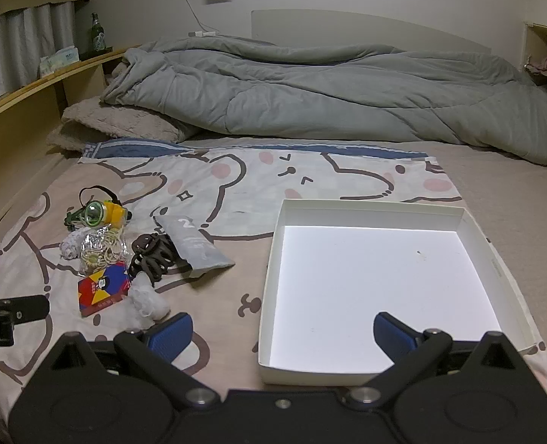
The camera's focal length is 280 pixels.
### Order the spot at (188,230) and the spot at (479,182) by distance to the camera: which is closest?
The spot at (188,230).

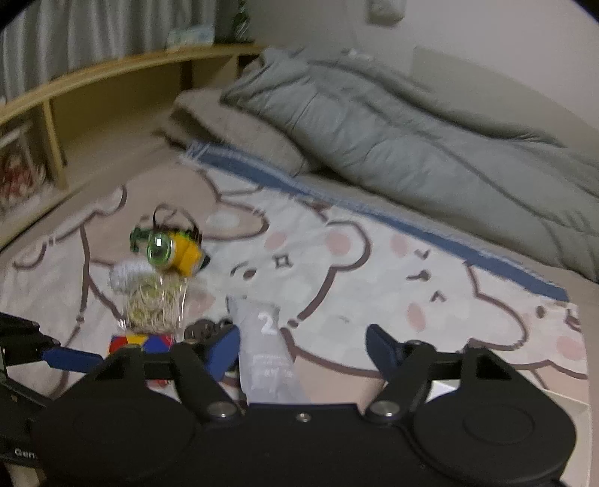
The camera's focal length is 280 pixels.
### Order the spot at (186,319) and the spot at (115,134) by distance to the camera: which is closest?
The spot at (186,319).

